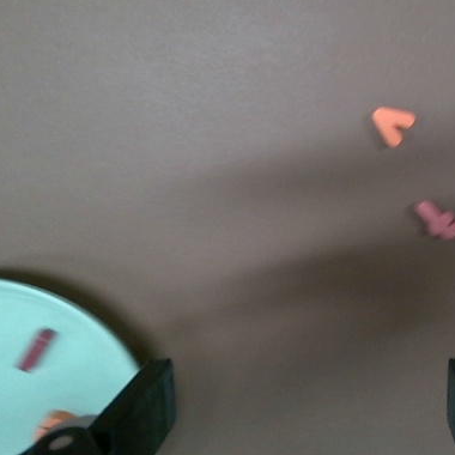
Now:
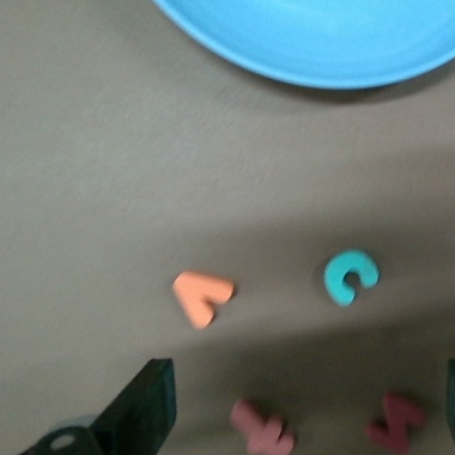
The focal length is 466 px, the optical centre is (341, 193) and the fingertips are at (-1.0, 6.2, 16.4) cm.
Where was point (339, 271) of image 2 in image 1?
out of view
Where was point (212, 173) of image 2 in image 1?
[391, 31]
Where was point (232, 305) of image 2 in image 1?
[414, 129]
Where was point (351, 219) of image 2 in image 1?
out of view
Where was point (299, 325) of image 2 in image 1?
out of view
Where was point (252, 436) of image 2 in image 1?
[432, 221]
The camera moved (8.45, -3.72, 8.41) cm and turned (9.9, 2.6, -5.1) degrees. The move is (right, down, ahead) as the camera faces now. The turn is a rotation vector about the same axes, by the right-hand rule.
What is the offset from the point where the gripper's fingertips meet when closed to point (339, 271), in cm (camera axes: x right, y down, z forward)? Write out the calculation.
In image 1: out of view, so can't triangulate
Depth by eye ≈ 21.9 cm
Right of the camera = (x − centre x) × depth / focal length = (339 − 341) × 21.9 / 466 = -0.1 cm
Down from the camera = (y − centre y) × depth / focal length = (271 − 193) × 21.9 / 466 = 3.7 cm
From the fingertips = (right, down, depth) − fingertips = (-0.1, 3.7, 21.9) − (-1.0, 6.2, 16.4) = (0.9, -2.5, 5.5) cm
Would closing now pinch that exact spot? no
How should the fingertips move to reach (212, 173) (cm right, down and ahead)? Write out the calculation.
In image 1: (391, 31)
Lens distortion: small
Corrected for the turn = (391, 31) rotated by (-9.9, -2.6, 5.1) degrees = (378, 121)
Disparity in x = 378 − 212 = 166 px
Pixels from centre = 378 − 341 = 37 px
Depth = (focal length × move right − pixels from centre × move ahead) / disparity = (466 × 8.45 − 37 × 8.41) / 166 = (3937.7 − 311.17) / 166 = 3626.53 / 166 = 21.8 cm
Right of the camera = (x − centre x) × depth / focal length = (212 − 341) × 21.8 / 466 = -6.0 cm
Down from the camera = (y − centre y) × depth / focal length = (173 − 193) × 21.8 / 466 = -0.9 cm
From the fingertips = (right, down, depth) − fingertips = (-6.0, -0.9, 21.8) − (-1.0, 6.2, 16.4) = (-5.0, -7.1, 5.4) cm
Would closing now pinch that exact spot? no
